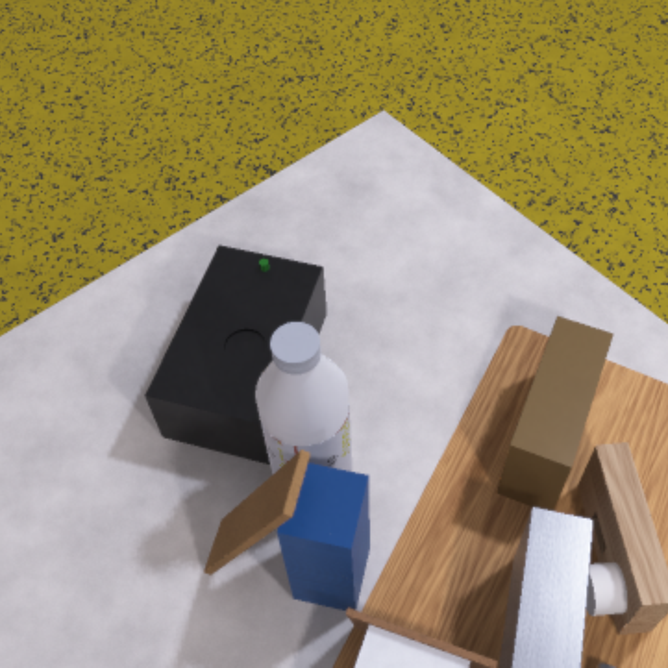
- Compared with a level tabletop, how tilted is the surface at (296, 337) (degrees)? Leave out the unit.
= 0
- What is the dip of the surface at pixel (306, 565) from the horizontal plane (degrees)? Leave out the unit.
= 90
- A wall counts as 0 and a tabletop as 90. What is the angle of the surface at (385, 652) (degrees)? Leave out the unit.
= 90
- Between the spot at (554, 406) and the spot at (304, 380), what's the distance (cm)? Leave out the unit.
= 19
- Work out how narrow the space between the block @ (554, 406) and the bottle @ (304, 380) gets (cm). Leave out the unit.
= 11
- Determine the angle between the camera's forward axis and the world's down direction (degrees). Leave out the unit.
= 35
